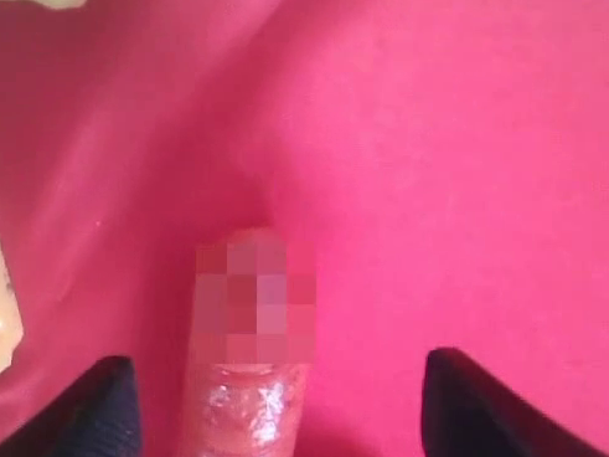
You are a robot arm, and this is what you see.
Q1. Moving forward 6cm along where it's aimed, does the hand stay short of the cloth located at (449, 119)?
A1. Nope

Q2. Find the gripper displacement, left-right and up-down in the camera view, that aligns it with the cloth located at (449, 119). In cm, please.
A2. Right by 3.8cm, then up by 4.8cm

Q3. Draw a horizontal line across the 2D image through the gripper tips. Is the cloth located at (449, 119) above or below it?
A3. Above

